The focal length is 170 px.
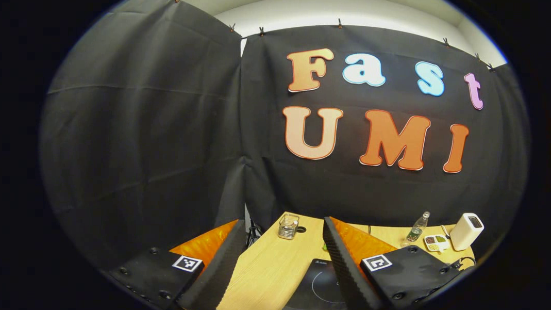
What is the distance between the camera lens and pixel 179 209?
2.171 feet

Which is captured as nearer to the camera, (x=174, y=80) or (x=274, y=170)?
(x=174, y=80)

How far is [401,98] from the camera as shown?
62.2 centimetres

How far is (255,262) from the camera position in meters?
0.531

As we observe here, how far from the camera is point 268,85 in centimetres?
100.7

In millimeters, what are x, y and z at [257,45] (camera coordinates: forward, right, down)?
(978, -143, -926)

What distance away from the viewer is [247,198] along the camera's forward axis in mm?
1210

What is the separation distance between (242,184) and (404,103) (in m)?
1.151

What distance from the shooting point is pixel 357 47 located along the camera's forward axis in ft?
2.235

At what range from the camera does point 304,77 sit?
873 mm

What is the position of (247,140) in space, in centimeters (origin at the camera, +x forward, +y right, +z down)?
(110.8, -19.0, -11.5)

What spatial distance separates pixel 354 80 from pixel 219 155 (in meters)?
0.906

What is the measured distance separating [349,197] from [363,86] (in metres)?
0.702

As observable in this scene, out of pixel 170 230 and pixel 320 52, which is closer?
pixel 170 230

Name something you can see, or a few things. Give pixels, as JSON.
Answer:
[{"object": "cooktop", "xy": [321, 291]}]

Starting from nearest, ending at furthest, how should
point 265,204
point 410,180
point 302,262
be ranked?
point 302,262, point 410,180, point 265,204

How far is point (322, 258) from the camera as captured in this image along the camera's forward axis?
0.540 metres

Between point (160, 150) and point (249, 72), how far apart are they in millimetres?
836
